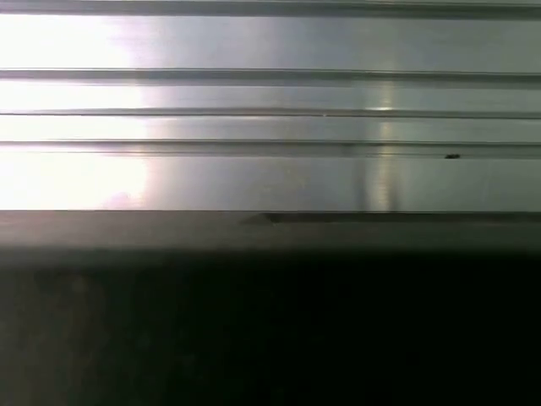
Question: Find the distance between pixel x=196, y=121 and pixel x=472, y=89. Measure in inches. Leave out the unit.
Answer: 6.3

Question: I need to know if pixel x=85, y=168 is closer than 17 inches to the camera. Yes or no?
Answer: yes

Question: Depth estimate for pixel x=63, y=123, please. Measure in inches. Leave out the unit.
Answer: 7.6

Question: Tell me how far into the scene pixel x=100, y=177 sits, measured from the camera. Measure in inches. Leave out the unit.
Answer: 7.7

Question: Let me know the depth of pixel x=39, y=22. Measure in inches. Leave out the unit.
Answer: 7.3

